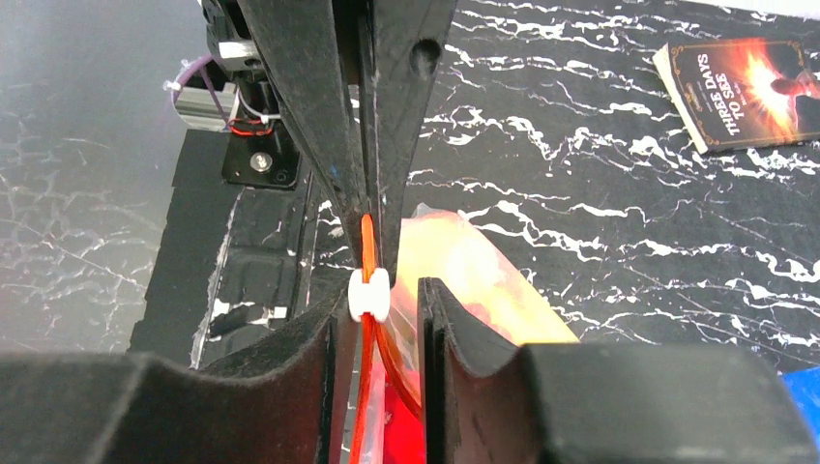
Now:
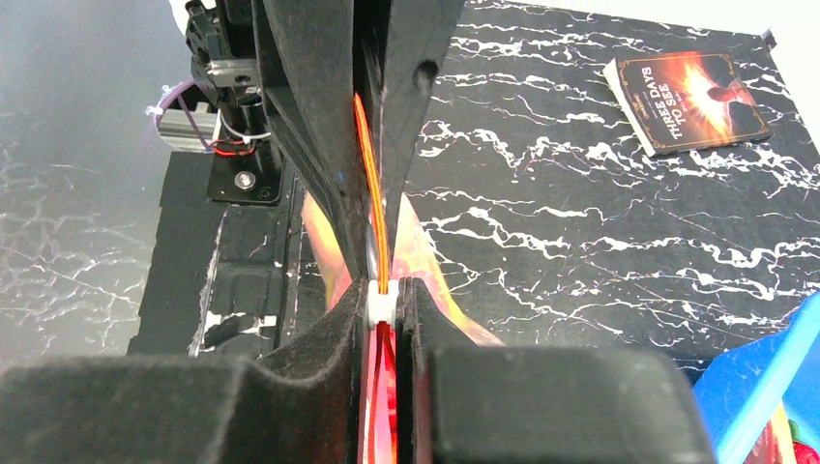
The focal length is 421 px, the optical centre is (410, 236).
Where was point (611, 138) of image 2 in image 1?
[658, 132]
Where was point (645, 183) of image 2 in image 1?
[694, 182]
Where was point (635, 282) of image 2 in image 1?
[678, 292]
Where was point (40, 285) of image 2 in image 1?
[47, 262]
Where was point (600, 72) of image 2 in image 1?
[649, 58]
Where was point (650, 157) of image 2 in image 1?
[701, 154]
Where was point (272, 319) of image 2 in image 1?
[282, 310]
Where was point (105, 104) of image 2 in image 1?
[123, 78]
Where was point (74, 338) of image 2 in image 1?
[79, 320]
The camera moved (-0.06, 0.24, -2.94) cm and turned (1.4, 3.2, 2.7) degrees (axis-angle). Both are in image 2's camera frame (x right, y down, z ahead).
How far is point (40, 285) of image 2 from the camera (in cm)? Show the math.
Match in image 1: (47, 262)
Lens distortion: small
Without the rotation = (47, 262) rotated by (-1.4, -3.2, -2.7) degrees = (5, 293)
Parallax in x = 5 - 40 = -35 px
Pixels from centre = 5 - 410 = -405 px
Depth = (focal length * move right - pixels from centre * move ahead) / parallax = (421 * (-0.06) - (-405) * (-2.94)) / (-35) = (-25.26 - 1190.7) / (-35) = -1215.96 / (-35) = 34.7 cm
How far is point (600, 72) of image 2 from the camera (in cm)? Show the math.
Match in image 1: (649, 58)
Lens distortion: small
Without the rotation = (649, 58) rotated by (-1.4, -3.2, -2.7) degrees = (609, 65)
Parallax in x = 609 - 600 = 9 px, too small to triangulate
Estimated depth: about 57.5 cm
